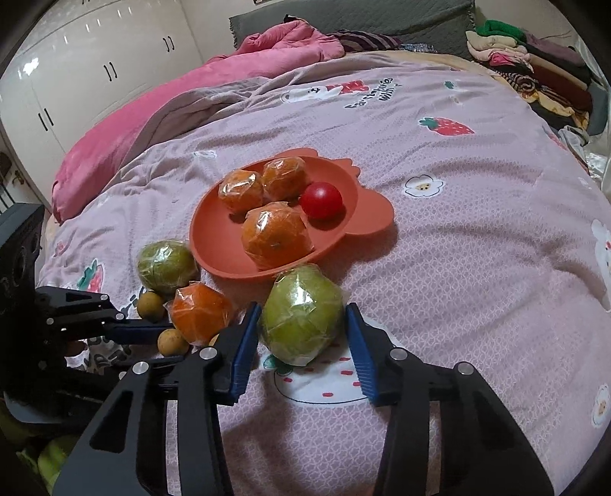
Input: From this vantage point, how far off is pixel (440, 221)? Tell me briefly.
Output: The camera sees pixel (440, 221) at a depth of 136 mm.
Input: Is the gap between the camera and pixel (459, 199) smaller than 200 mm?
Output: Yes.
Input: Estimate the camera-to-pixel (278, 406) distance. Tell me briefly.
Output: From where the picture was taken, pixel (278, 406) is about 101 mm away.
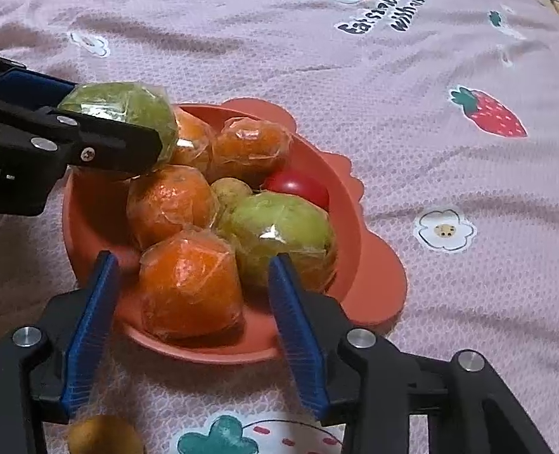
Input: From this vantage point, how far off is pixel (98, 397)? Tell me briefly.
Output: The camera sees pixel (98, 397) at a depth of 130 mm.
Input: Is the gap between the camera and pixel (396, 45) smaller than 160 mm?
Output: No.
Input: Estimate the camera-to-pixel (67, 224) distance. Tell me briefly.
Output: From where the picture was taken, pixel (67, 224) is about 147 mm away.
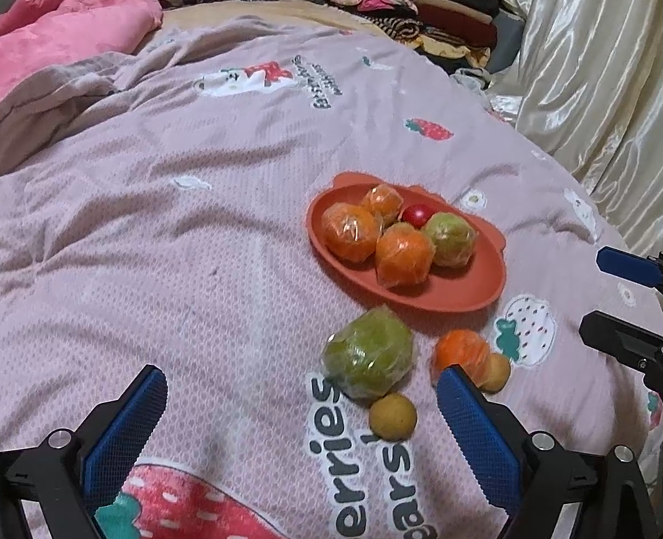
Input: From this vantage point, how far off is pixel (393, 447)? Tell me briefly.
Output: The camera sees pixel (393, 447) at a depth of 163 mm.
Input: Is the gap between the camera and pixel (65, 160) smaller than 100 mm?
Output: No.
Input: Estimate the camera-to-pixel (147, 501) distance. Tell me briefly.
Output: From where the picture was taken, pixel (147, 501) is about 112 mm away.
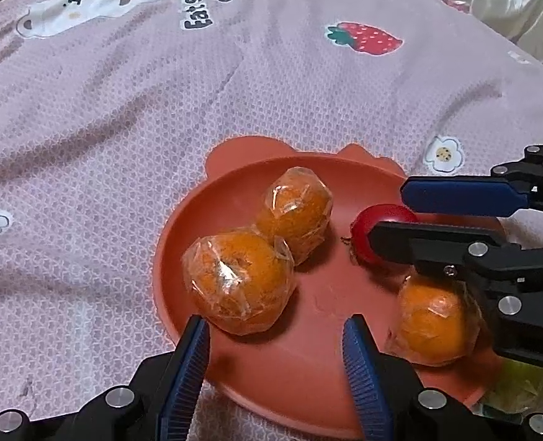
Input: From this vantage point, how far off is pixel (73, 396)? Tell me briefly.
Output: The camera sees pixel (73, 396) at a depth of 122 mm.
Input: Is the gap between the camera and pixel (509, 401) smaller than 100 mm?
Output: No.
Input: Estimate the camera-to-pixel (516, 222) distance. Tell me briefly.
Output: From where the picture was taken, pixel (516, 222) is about 202 mm away.
